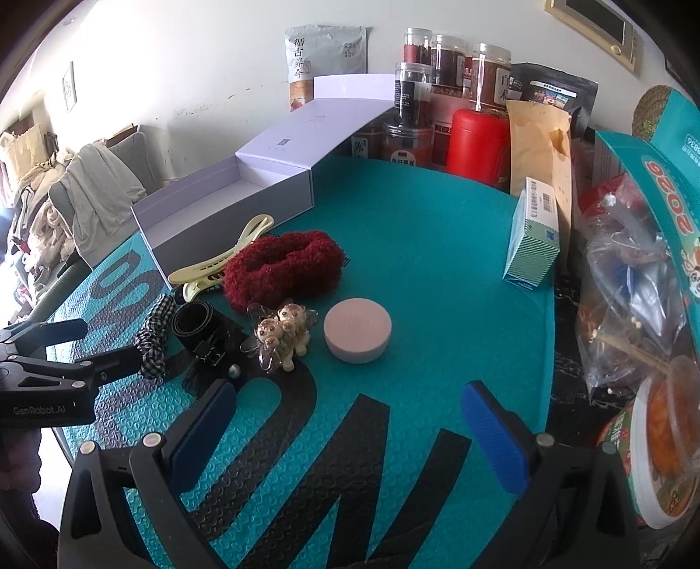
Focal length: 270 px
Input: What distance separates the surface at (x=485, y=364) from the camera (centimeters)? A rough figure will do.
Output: The depth is 19 cm.
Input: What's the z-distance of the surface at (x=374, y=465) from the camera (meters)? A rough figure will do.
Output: About 0.14 m.
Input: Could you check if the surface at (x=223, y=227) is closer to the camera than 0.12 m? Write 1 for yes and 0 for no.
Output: 0
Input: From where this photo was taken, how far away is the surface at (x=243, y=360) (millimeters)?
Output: Roughly 202 mm from the viewpoint.
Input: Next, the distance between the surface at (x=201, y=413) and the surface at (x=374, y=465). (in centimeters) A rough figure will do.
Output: Roughly 11 cm in a straight line.
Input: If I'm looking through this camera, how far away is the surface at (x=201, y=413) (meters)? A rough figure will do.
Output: It's about 0.08 m away.
